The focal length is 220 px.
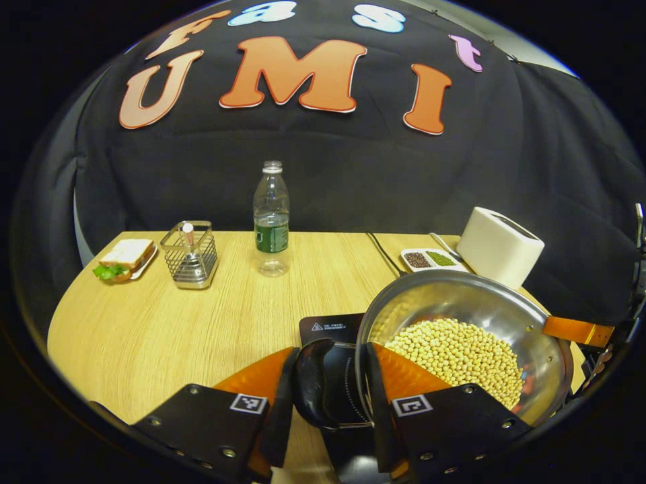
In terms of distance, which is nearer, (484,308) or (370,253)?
(484,308)

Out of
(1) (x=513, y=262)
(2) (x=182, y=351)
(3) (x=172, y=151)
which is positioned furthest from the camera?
(3) (x=172, y=151)

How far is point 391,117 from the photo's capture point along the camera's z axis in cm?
50.7

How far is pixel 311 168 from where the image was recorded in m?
0.578

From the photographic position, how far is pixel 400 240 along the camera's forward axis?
23.12 inches

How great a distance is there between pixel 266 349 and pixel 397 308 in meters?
0.183

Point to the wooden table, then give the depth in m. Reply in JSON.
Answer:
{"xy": [171, 336], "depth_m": 0.235}

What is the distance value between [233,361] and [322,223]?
0.531 m

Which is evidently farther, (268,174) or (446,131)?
(446,131)

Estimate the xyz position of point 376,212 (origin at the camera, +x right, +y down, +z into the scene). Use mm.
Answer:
(173, -111, 677)

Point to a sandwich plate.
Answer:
(126,259)

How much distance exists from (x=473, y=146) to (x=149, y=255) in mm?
993

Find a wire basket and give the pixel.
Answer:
(190,254)

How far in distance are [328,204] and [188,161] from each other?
1.511ft

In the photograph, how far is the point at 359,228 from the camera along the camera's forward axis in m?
0.707

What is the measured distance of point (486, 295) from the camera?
0.729 feet

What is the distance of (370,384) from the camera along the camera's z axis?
3.35 inches

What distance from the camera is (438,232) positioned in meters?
0.722

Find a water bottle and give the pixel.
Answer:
[271, 218]

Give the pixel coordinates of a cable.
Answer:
(382,251)

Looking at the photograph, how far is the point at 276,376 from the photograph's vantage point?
9.4cm

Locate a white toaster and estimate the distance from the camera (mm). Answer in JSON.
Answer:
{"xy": [499, 245], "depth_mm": 358}

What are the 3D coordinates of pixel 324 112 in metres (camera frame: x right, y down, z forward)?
(0.000, -0.399, 0.487)
